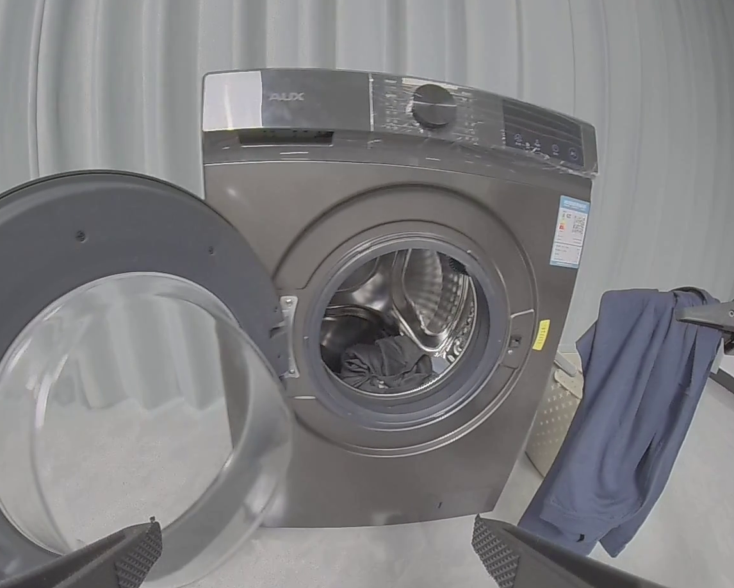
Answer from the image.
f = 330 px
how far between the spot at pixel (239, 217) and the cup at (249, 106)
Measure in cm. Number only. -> Cup not visible
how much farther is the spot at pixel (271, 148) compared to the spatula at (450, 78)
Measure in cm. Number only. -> Spatula not visible
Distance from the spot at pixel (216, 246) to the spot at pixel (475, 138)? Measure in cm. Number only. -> 36.4
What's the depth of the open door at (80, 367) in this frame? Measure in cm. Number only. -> 17.9
